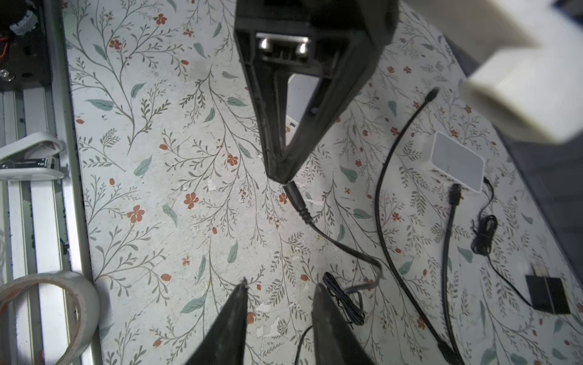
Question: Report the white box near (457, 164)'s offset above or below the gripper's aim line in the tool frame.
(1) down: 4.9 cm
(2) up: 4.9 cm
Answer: (1) down: 4.9 cm

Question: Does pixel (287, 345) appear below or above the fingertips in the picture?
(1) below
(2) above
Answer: (1) below

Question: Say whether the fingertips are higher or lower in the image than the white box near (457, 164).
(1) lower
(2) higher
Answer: (1) lower

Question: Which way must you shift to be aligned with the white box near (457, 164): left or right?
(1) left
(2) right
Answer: (2) right

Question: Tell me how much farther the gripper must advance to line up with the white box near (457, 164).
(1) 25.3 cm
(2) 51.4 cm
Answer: (1) 25.3 cm

